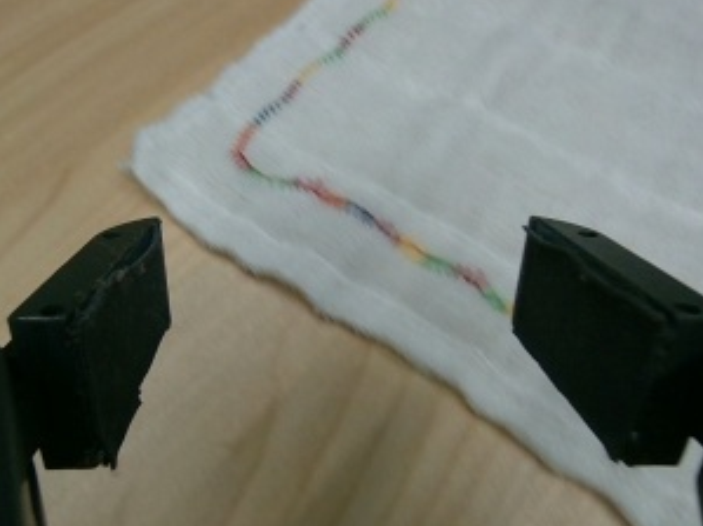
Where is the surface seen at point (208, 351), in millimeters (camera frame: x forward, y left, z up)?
(138, 40, -24)

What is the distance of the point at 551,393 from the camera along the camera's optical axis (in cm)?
13.8

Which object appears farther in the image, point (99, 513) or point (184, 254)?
point (184, 254)

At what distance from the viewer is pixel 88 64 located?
7.39 inches

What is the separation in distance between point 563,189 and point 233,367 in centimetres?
11.7

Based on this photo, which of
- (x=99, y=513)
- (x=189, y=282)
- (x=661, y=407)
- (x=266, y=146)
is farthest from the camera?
(x=266, y=146)

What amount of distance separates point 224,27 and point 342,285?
12.4 centimetres

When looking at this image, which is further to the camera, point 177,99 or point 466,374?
point 177,99

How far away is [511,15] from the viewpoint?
0.689ft

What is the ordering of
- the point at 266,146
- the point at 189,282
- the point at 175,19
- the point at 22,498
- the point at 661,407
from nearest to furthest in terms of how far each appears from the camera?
the point at 22,498 → the point at 661,407 → the point at 189,282 → the point at 266,146 → the point at 175,19

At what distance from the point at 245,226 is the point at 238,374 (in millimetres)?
47

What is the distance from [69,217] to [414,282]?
111 mm

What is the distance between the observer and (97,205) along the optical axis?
158 millimetres

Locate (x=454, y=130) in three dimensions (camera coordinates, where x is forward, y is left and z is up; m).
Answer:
(0.179, -0.035, 0.046)

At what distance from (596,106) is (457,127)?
5.1 centimetres

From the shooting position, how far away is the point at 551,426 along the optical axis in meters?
0.13

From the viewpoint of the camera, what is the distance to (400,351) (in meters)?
0.14

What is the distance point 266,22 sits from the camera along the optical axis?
20.3 cm

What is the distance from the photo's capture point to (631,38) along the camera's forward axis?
8.08 inches

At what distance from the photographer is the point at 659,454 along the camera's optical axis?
0.258ft

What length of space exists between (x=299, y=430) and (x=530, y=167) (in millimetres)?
112

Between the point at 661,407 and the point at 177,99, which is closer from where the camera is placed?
the point at 661,407

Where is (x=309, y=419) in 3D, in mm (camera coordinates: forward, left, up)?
(131, 11, -40)
